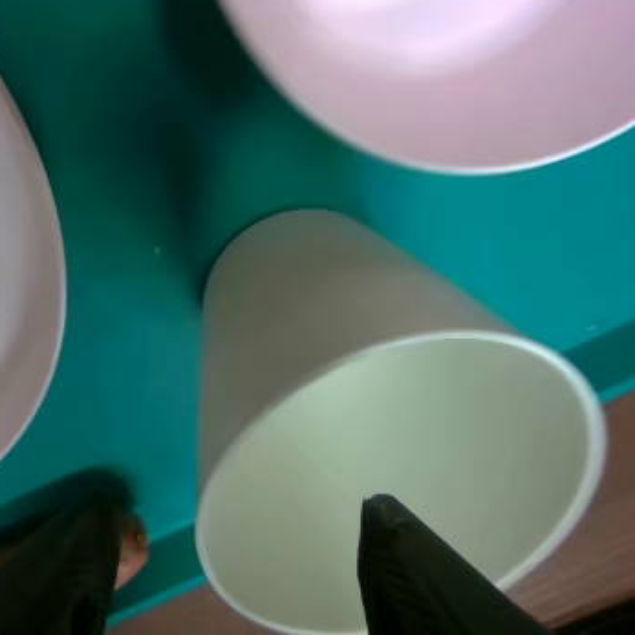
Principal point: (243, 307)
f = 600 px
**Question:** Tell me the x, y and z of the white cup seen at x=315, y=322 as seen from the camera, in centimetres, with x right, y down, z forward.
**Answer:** (1.4, 0.3, 11.0)

